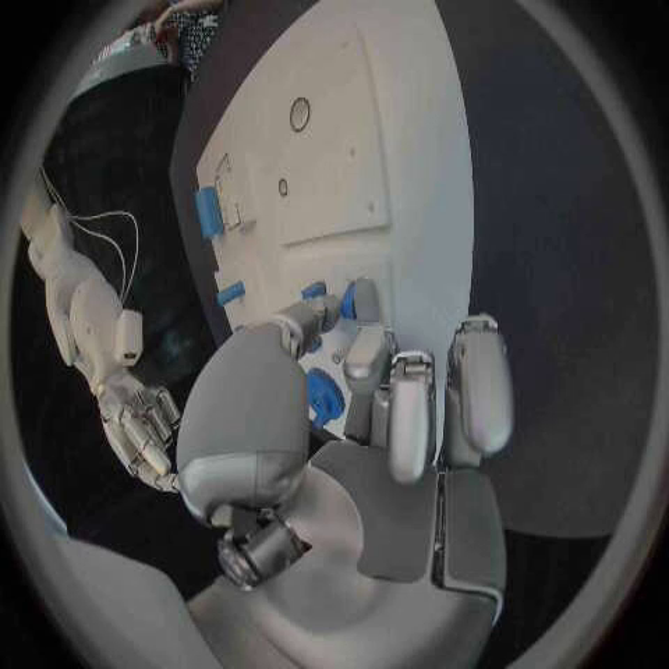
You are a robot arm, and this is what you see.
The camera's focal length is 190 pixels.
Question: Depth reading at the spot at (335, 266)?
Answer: 14.3 cm, roughly.

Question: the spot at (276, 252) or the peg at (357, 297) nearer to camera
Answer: The peg at (357, 297) is in front.

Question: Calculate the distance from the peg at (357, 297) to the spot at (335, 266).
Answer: It comes to 3.1 cm.

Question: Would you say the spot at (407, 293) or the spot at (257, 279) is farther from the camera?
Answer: The spot at (257, 279), I'd say.

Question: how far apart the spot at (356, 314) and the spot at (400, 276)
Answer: Estimated: 3.7 cm.

